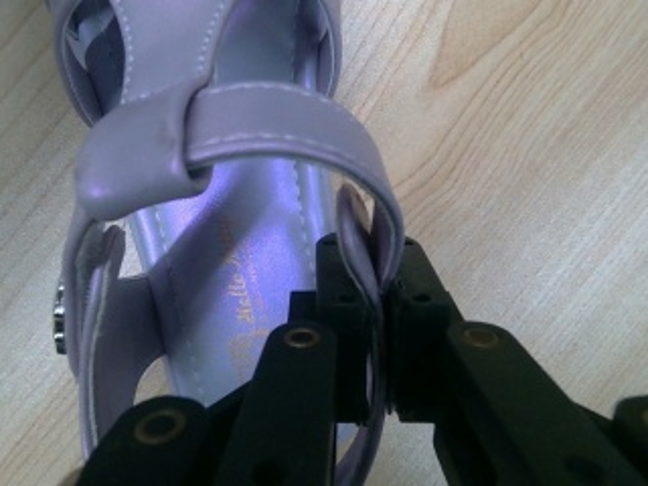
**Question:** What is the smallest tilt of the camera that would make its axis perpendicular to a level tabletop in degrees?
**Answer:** 6°

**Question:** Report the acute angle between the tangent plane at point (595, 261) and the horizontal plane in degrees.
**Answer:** 0°

